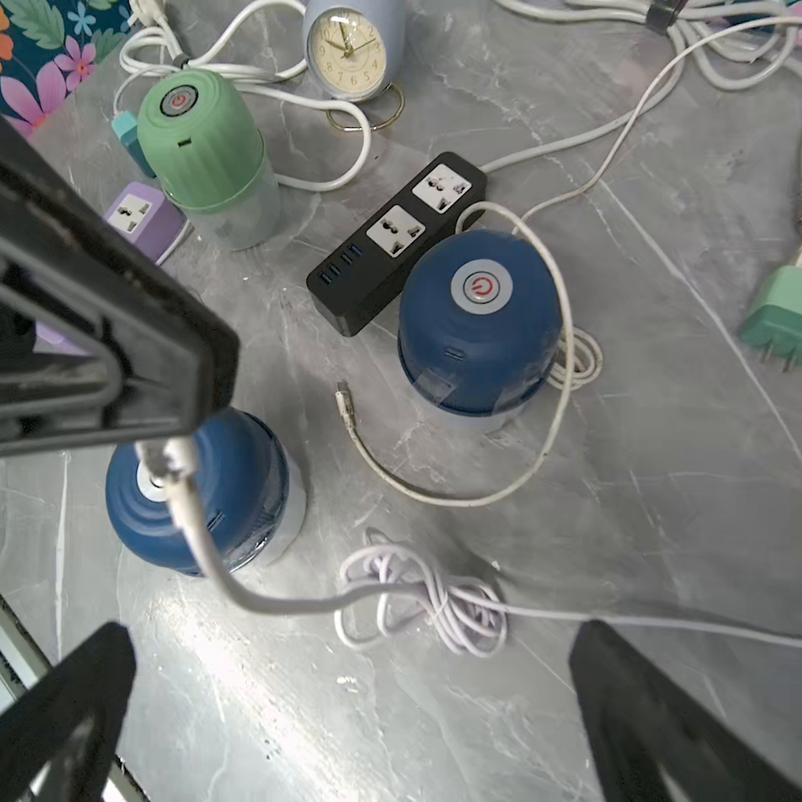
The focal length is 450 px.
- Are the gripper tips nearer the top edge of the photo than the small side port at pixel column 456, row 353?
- No.
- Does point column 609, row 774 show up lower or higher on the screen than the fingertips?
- Lower.
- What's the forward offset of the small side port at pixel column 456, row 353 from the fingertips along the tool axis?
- ~0.137 metres.
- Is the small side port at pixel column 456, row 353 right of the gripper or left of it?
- Right.
